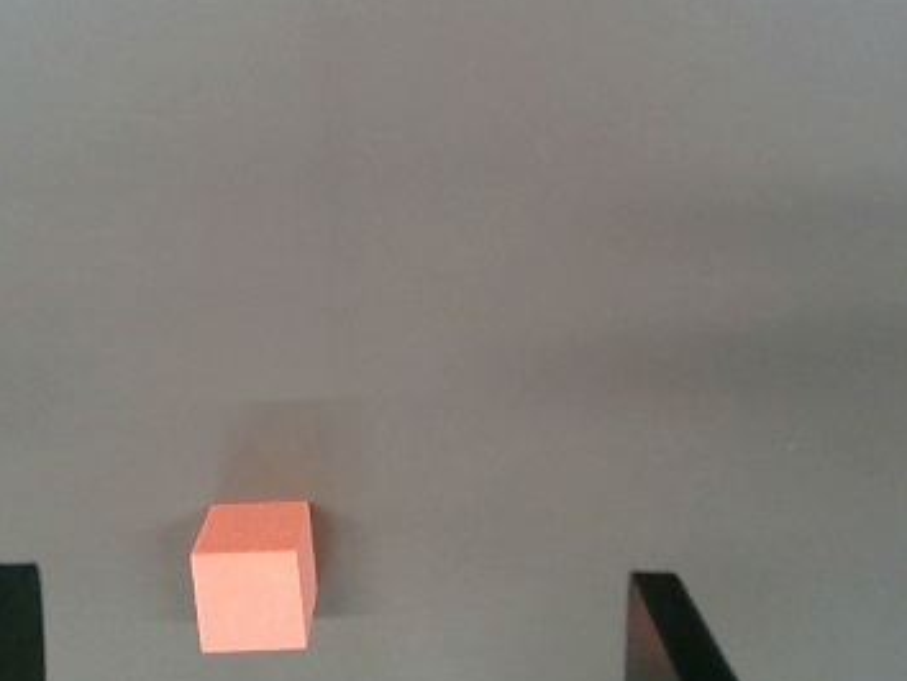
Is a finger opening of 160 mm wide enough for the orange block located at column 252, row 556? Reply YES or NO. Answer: YES
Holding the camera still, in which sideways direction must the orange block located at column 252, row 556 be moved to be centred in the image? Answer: right
